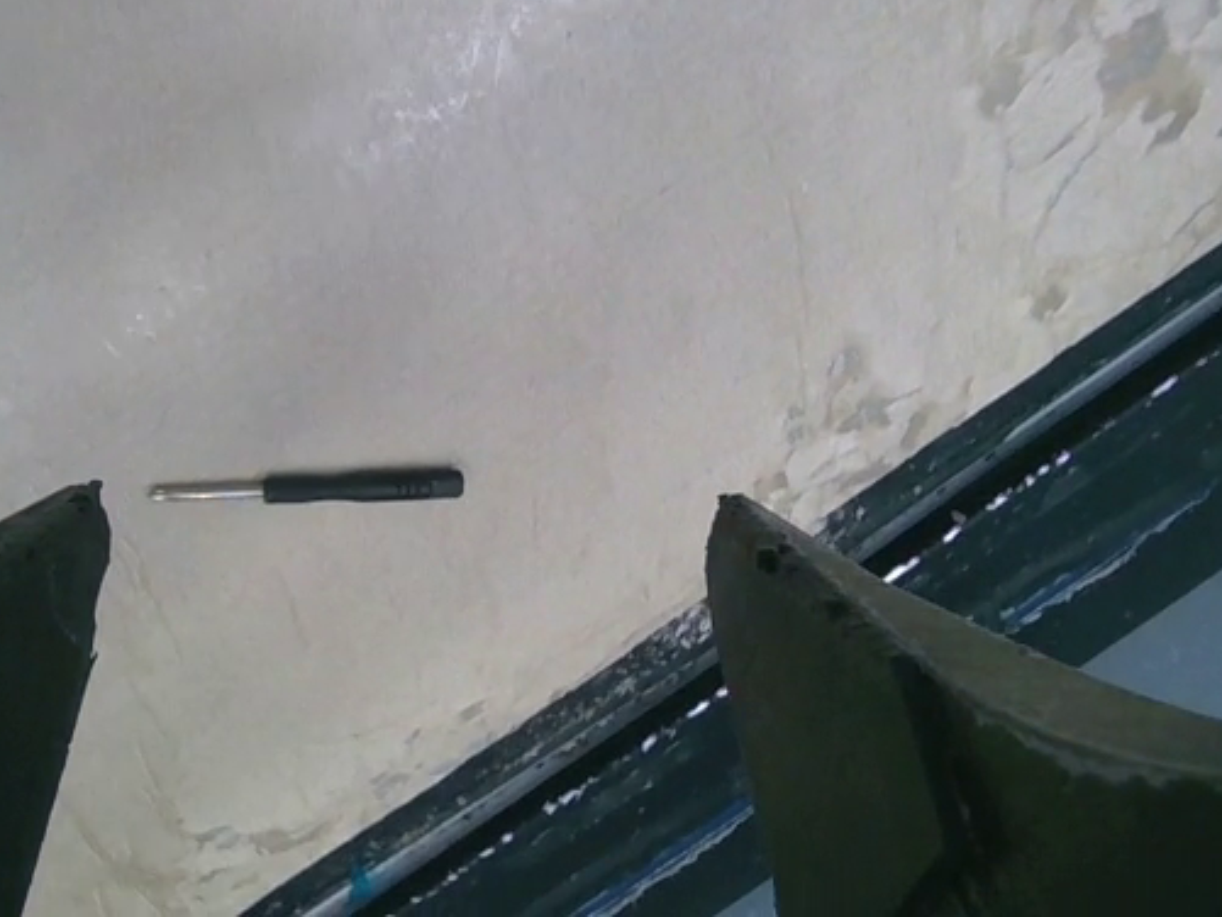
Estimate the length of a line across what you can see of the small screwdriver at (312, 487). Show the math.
Actual size ~ 8.0 cm
Opposite edges: (147, 494), (461, 481)
Size in pixels = sqrt((461 - 147)**2 + (494 - 481)**2) = 314 px
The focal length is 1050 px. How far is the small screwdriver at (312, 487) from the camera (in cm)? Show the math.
Distance from the camera = focal length * actual size / size in pixels = 1050 * 8.0 / 314 = 26.8 cm
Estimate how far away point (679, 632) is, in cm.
34.4
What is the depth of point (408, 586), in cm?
29.8
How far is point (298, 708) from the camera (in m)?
0.31
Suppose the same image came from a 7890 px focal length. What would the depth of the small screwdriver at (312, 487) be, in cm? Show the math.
Distance from the camera = focal length * actual size / size in pixels = 7890 * 8.0 / 314 = 201.0 cm
